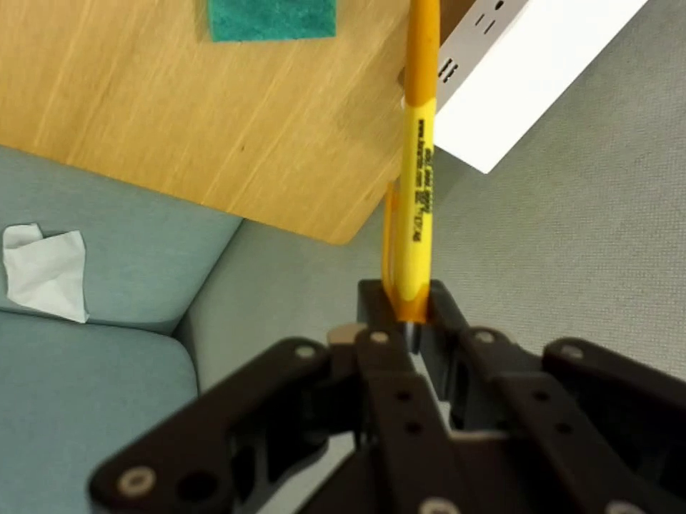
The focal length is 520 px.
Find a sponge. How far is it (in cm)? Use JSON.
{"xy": [269, 23], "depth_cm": 33.2}
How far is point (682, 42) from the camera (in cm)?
37.2
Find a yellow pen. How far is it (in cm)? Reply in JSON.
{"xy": [406, 234], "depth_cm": 15.0}
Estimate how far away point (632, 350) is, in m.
0.354
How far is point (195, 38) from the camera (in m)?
0.348
